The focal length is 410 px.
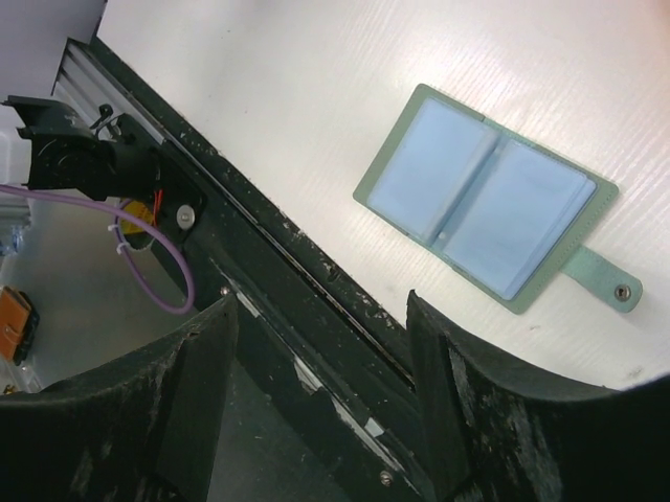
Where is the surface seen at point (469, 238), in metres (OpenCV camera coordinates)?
(0.095, -0.010, 0.297)

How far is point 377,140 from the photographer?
0.344 meters

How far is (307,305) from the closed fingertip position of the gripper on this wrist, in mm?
244

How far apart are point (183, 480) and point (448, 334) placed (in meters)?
0.073

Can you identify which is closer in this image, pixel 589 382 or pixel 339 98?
pixel 589 382

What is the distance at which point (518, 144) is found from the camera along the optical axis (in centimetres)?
28.2

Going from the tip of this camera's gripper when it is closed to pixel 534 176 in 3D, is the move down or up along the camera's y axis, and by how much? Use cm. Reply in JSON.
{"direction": "up", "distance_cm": 7.1}

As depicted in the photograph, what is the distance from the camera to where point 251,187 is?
0.423m

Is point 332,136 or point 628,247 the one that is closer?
point 628,247

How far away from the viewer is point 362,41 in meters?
0.347

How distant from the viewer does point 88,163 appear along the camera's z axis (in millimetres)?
397

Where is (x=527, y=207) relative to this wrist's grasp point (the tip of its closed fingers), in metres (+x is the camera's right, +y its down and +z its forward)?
(0.134, -0.051, 0.128)

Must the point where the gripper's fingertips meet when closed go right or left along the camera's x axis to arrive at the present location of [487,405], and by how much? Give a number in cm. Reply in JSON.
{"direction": "right", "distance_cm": 3.2}

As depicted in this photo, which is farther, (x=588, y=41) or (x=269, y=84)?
(x=269, y=84)

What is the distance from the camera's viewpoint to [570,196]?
26.2 centimetres

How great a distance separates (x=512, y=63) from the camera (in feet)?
0.936

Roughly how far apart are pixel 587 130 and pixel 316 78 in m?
0.226

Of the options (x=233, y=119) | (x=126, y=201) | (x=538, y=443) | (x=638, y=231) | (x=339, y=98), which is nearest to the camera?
(x=538, y=443)

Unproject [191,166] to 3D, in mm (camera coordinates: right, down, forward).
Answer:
(-168, -99, 468)

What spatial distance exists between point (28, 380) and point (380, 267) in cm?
70.7

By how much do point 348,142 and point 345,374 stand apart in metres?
0.206

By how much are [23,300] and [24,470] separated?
2.608 ft

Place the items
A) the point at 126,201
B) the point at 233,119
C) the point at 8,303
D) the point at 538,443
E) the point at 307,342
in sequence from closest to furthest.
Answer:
the point at 538,443
the point at 307,342
the point at 233,119
the point at 126,201
the point at 8,303

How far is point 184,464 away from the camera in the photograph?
0.317 ft

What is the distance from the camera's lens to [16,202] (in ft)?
2.212

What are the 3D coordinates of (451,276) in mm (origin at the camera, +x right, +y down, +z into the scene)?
(87, 18, 315)

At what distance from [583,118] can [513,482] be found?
26.8cm
